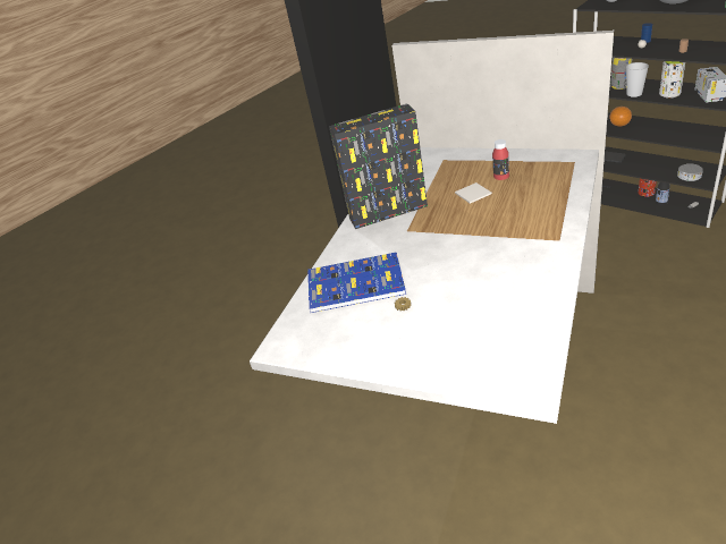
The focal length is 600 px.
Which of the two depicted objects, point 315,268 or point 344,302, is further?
point 315,268

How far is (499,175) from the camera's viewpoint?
1.648m

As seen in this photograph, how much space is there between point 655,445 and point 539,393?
32.57 inches

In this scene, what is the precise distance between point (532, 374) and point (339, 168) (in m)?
0.712

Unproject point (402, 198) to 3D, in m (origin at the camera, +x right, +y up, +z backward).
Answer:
(0.103, 0.192, -1.577)

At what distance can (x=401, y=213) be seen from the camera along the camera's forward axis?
5.255ft

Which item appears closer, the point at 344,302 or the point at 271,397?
the point at 344,302

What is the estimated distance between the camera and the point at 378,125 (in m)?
1.443

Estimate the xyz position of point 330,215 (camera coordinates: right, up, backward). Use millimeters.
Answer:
(-158, 274, -2934)

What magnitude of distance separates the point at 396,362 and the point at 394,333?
0.081 meters

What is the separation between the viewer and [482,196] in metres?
1.599

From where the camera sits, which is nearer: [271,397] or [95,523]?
[95,523]

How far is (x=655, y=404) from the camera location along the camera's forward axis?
1.778 m

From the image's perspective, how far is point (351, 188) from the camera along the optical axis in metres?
1.516

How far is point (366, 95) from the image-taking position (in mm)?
2810

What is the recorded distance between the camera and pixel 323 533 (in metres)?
1.638

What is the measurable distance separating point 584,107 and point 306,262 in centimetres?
133.6
